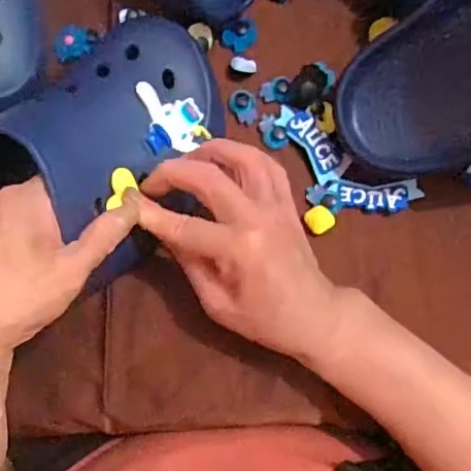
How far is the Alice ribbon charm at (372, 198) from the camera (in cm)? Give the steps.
Endpoints: (305, 195), (424, 195)
Actual span: about 8.1 cm
Apparent span = 424 - 305 = 119 px
Focal length: about 580 px
Distance from the camera = focal length * actual span / apparent span = 580 * 8.1 / 119 = 39.5 cm
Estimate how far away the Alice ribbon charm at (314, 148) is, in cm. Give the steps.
Endpoints: (280, 107), (341, 178)
Actual span: about 6.6 cm
Apparent span = sqrt((341 - 280)^2 + (178 - 107)^2) = 94 px
Distance from the camera = focal length * actual span / apparent span = 580 * 6.6 / 94 = 40.7 cm
